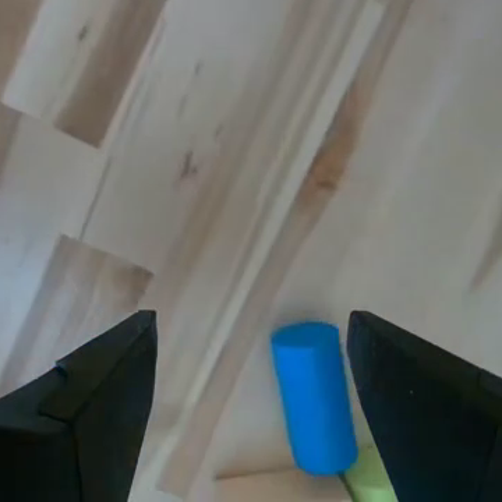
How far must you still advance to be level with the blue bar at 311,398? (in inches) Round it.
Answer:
About 3 inches.
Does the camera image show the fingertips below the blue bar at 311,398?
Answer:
No.
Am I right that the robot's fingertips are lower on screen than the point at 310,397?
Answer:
No.
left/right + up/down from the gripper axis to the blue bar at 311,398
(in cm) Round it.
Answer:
Go 3 centimeters to the right and 8 centimeters down.
